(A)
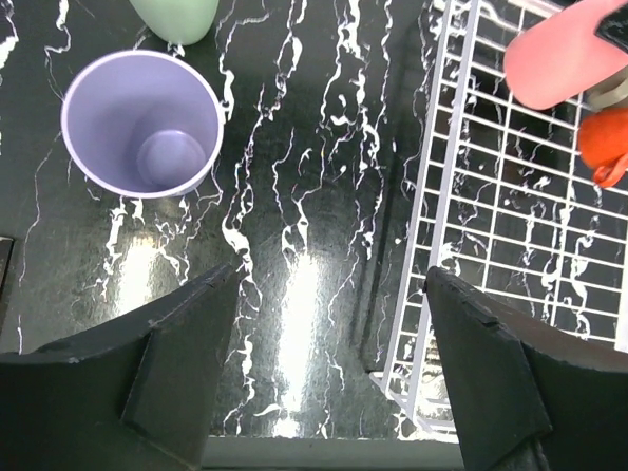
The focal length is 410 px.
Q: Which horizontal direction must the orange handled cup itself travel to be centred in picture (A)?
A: left
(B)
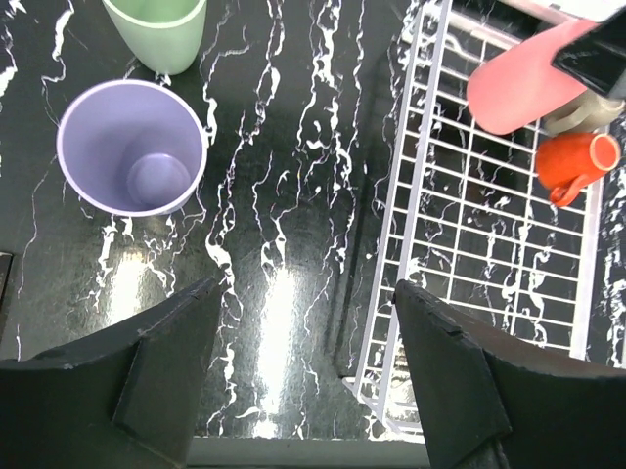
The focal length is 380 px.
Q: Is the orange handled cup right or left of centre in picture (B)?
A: right
